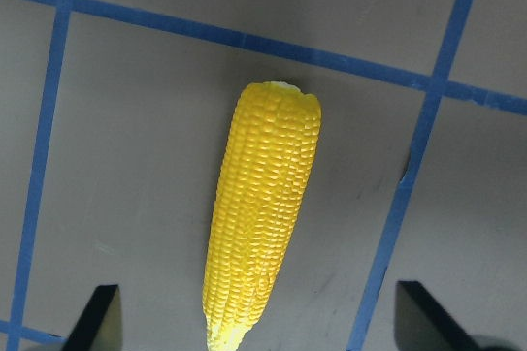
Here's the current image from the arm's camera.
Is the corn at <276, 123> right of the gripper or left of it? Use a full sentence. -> To grasp the corn at <276, 123>, the jaws have to slide right.
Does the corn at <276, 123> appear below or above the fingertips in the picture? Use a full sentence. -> In the picture, the corn at <276, 123> is above the fingertips.
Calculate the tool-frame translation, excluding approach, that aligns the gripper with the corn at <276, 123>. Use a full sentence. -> The alignment correction needed for the corn at <276, 123> in the end effector's frame is 1.8 cm right and 5.4 cm up.
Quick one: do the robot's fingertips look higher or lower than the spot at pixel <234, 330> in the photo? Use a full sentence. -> The robot's fingertips are higher in the photo.
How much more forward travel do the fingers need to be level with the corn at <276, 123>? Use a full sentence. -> Along the gripper's pointing direction, the corn at <276, 123> lies ahead of the fingertips by 8.3 cm.
